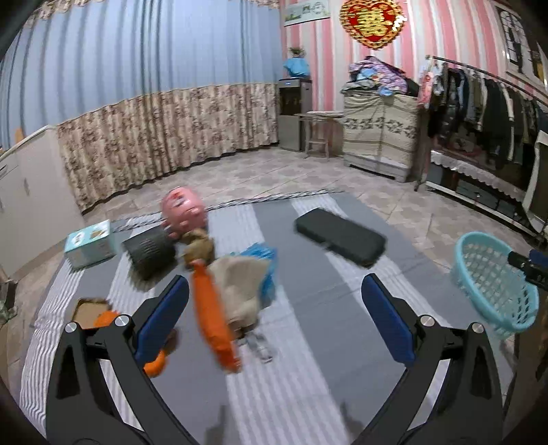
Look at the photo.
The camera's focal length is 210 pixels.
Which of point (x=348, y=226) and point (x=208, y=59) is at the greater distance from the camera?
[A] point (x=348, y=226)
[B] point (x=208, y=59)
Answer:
[B]
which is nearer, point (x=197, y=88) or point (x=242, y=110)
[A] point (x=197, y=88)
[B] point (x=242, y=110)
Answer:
[A]
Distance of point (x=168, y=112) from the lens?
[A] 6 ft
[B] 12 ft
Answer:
[A]
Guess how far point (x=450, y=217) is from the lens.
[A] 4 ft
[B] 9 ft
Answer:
[A]
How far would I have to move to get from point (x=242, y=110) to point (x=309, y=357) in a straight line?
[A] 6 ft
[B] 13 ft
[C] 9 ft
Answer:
[C]
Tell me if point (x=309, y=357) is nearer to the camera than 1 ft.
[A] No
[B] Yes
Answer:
[B]
